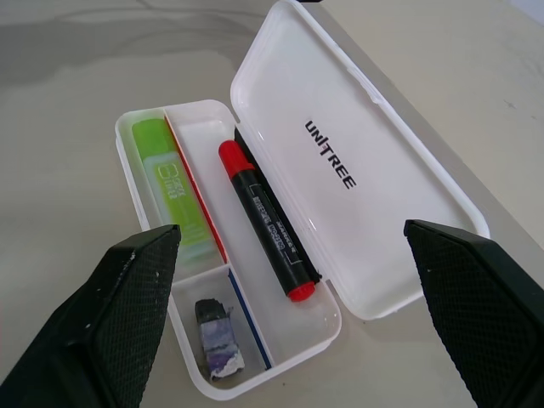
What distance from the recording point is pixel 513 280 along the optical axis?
64mm

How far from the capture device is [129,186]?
239mm

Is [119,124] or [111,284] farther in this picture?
[119,124]

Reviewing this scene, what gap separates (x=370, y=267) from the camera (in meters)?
0.214

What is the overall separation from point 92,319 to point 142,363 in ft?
0.066

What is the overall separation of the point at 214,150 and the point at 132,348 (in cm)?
22.3

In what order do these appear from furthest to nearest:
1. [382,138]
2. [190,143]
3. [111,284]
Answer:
1. [190,143]
2. [382,138]
3. [111,284]

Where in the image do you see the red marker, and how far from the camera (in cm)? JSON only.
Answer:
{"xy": [264, 215], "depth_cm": 22.4}

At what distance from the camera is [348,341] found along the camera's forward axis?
0.208 m

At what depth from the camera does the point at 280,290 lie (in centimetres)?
21.8

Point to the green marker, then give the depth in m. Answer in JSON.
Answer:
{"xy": [167, 186], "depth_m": 0.231}

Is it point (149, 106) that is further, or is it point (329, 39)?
point (149, 106)

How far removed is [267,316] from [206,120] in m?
0.170

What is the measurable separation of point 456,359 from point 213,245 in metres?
0.166

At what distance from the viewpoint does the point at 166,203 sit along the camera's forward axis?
22.5cm

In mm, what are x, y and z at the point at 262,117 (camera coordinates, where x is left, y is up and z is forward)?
(5, 70, 276)

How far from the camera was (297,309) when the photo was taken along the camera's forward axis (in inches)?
8.29

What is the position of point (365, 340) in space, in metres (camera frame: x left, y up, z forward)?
(-0.061, -0.087, 0.211)

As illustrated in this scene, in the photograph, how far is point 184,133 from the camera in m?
0.283
